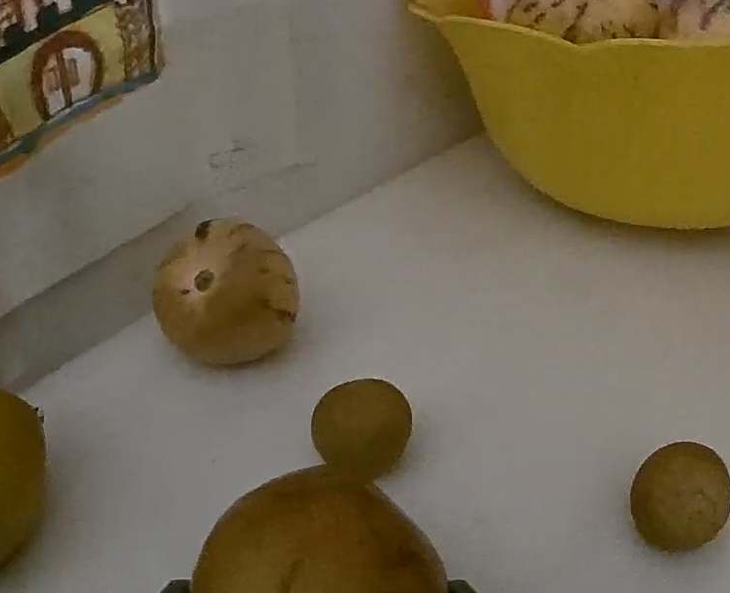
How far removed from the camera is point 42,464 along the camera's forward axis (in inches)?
7.39

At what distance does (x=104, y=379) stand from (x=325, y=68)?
0.159m

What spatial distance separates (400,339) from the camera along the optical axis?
9.89 inches

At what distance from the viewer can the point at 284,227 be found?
31.8 centimetres

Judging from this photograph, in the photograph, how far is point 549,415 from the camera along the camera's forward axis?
0.213m

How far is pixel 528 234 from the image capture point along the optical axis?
11.73 inches

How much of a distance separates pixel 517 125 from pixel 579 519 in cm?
15.6

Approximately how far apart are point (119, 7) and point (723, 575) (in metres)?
0.250

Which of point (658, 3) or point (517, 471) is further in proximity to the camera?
point (658, 3)

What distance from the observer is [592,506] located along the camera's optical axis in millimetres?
184

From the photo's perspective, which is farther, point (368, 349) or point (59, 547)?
point (368, 349)

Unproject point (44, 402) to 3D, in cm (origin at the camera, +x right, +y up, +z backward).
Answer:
(-11.5, -3.6, -24.5)

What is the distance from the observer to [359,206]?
33.3cm

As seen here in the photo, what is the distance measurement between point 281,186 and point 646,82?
0.158m

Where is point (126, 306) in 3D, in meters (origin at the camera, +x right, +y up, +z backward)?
(-0.091, -0.002, -0.274)

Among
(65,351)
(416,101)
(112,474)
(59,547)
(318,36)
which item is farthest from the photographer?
(416,101)

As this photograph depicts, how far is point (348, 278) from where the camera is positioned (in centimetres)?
28.5

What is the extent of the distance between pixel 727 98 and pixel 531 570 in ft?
0.523

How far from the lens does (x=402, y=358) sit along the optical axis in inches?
9.53

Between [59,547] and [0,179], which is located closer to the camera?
[59,547]

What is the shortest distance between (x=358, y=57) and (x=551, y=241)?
0.385 feet

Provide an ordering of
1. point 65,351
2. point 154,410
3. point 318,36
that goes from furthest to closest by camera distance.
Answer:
point 318,36 > point 65,351 > point 154,410

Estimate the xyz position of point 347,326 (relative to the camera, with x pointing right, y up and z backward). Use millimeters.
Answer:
(-6, -11, -260)
